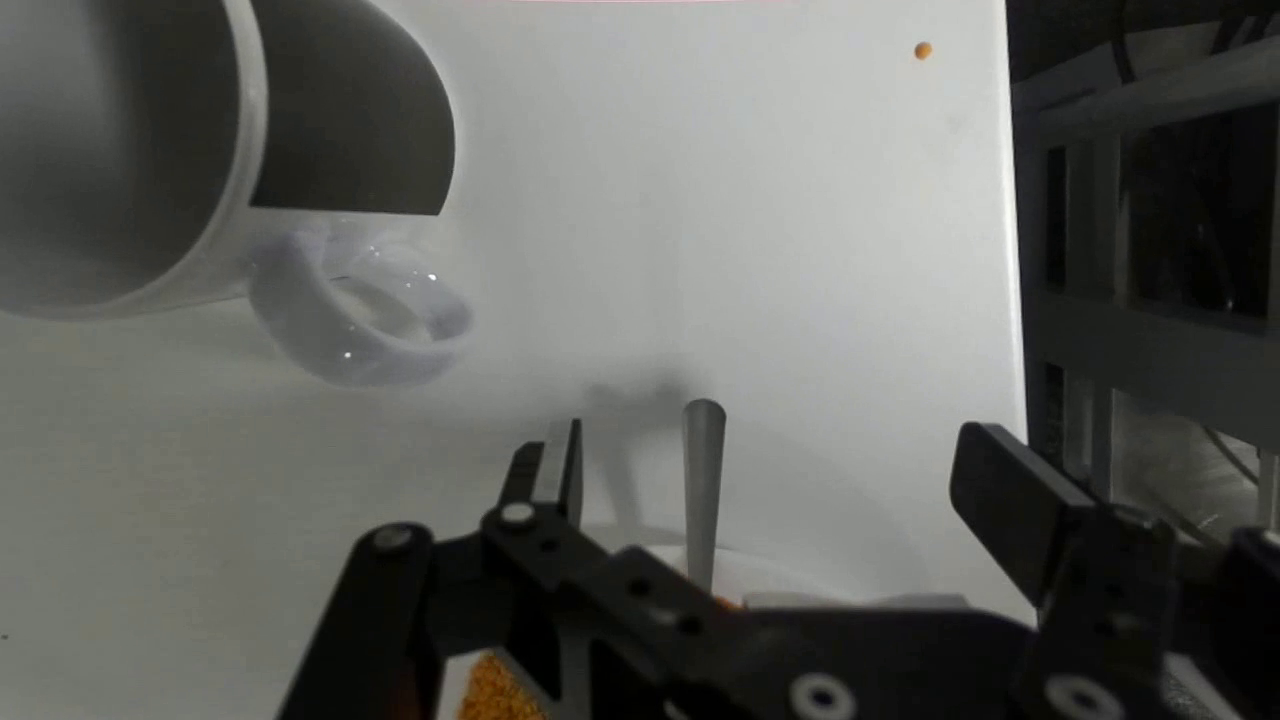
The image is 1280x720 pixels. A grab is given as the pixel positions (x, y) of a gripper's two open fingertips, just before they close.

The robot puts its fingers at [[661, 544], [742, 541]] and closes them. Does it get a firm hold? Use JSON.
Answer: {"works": true}

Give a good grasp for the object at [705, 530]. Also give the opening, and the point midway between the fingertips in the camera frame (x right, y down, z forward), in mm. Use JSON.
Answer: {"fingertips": [[622, 536], [781, 540]], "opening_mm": 52, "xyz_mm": [20, 58, 236]}

